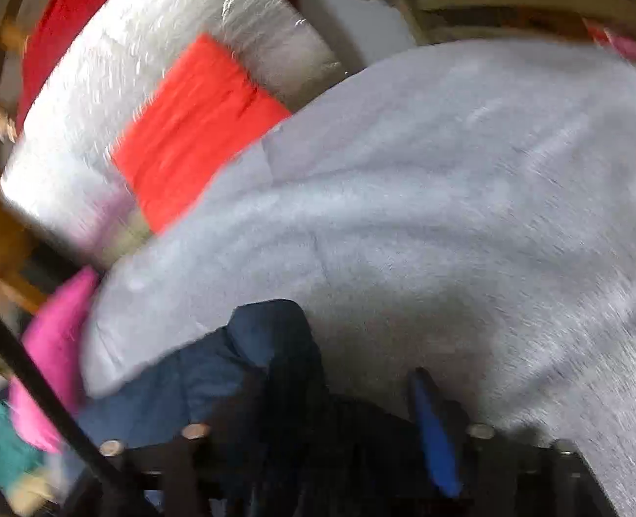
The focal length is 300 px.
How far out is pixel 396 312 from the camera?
141mm

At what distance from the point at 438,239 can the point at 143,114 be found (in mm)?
772

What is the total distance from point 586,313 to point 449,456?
0.268 feet

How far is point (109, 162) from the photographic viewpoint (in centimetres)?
68.9

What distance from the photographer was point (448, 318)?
4.81 inches

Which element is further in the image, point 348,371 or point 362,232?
point 362,232

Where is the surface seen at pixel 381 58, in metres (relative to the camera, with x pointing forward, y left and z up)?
(0.709, -0.168, 0.579)

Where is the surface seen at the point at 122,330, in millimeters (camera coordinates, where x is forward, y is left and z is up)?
(438, 345, -114)

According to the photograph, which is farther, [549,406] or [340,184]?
[340,184]

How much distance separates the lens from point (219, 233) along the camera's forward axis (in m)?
0.342

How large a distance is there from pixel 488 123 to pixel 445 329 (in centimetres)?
15.4

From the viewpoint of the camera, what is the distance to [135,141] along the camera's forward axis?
62.2 centimetres

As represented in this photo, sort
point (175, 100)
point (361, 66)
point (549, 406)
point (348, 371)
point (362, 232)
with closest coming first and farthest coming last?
point (549, 406) → point (348, 371) → point (362, 232) → point (175, 100) → point (361, 66)

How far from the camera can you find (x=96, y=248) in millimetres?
822

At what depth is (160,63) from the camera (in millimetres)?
573

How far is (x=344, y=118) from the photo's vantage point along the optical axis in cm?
32.6

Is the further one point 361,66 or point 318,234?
point 361,66

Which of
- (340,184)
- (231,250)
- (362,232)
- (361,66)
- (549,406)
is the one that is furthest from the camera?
(361,66)

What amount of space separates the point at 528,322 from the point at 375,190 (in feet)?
0.429

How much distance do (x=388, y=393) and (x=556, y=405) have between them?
0.074 meters

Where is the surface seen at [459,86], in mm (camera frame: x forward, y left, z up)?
(224, -127, 165)

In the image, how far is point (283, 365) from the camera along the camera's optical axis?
117mm

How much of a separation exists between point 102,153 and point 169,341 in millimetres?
704
